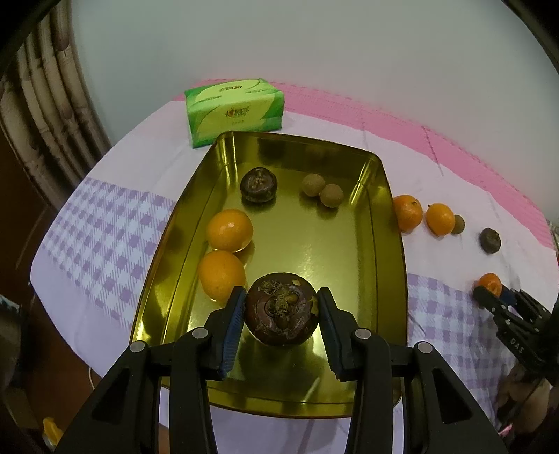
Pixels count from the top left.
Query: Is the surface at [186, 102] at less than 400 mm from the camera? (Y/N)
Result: Y.
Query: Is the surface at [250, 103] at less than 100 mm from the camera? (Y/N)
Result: N.
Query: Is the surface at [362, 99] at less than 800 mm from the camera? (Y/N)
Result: Y.
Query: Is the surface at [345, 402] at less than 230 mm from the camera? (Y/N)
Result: Y.
